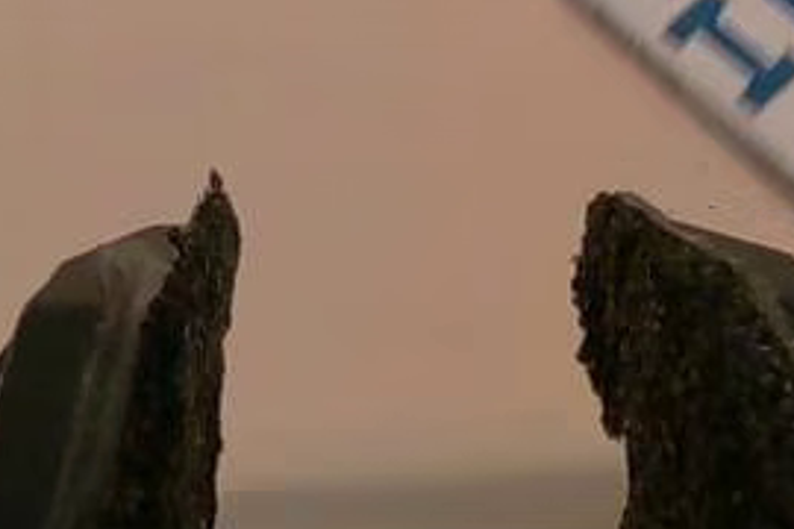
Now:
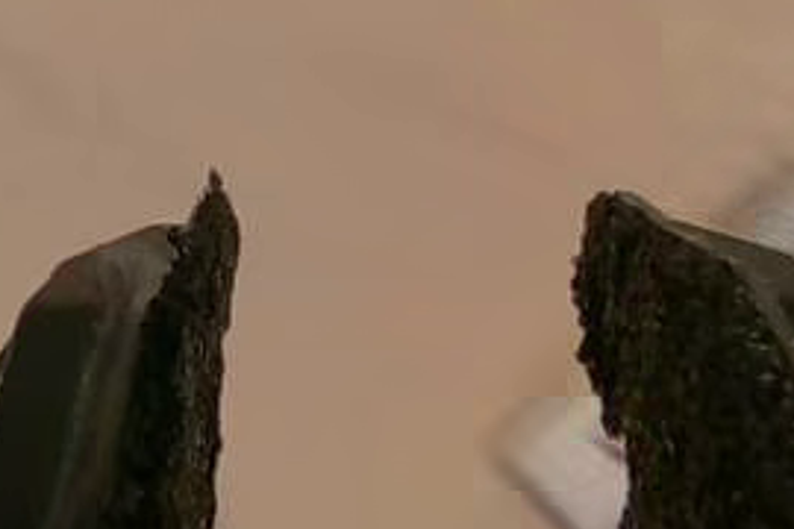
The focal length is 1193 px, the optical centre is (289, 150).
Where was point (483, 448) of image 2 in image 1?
out of view
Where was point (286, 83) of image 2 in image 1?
out of view
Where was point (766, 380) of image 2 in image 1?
on the gripper
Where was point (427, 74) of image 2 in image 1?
out of view
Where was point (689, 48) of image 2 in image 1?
out of view
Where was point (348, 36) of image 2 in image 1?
out of view
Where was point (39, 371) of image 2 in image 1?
on the gripper
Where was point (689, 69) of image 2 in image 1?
out of view
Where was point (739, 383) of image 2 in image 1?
on the gripper
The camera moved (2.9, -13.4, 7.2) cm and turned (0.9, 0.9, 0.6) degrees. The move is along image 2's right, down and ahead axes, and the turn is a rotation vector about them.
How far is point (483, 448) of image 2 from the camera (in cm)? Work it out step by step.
Same point in image 1: out of view, so can't triangulate
Estimated depth ≈ 34.1 cm
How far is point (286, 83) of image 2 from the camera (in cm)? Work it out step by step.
Same point in image 1: out of view, so can't triangulate
Estimated depth ≈ 39.9 cm
